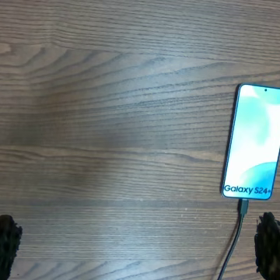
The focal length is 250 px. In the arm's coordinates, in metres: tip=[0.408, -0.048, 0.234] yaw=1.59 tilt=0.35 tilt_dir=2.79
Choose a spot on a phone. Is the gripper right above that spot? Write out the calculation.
Phone: pixel (258, 140)
Spot straight below the gripper: (116, 142)
Gap right in the image ≈ 0.194 m
Gap up in the image ≈ 0.003 m
Image right, in the arm's axes = (cos(yaw), sin(yaw)) = (cos(1.59), sin(1.59)) = (-0.019, 1.000)
Image up, in the arm's axes = (-sin(yaw), cos(yaw)) = (-1.000, -0.019)
Move = gap right * image right + gap up * image up = 0.194 * (-0.019, 1.000) + 0.003 * (-1.000, -0.019) = (-0.007, 0.194) m
New position = tip + move = (0.408, -0.048) + (-0.007, 0.194) = (0.401, 0.146) m
Length of the move = sqrt((-0.007)^2 + 0.194^2) = 0.194 m
Lined up (within 0.02 m)? 0.194 >= 0.02, so no
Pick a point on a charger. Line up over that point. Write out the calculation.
Charger: pixel (242, 210)
Spot straight below the gripper: (116, 142)
Gap right in the image ≈ 0.179 m
Gap up in the image ≈ -0.098 m
Image right, in the arm's axes = (cos(yaw), sin(yaw)) = (cos(1.59), sin(1.59)) = (-0.019, 1.000)
Image up, in the arm's axes = (-sin(yaw), cos(yaw)) = (-1.000, -0.019)
Move = gap right * image right + gap up * image up = 0.179 * (-0.019, 1.000) + (-0.098) * (-1.000, -0.019) = (0.095, 0.181) m
New position = tip + move = (0.408, -0.048) + (0.095, 0.181) = (0.503, 0.133) m
Length of the move = sqrt(0.095^2 + 0.181^2) = 0.204 m
Lined up to begin with (within 0.02 m)? 0.204 >= 0.02, so no
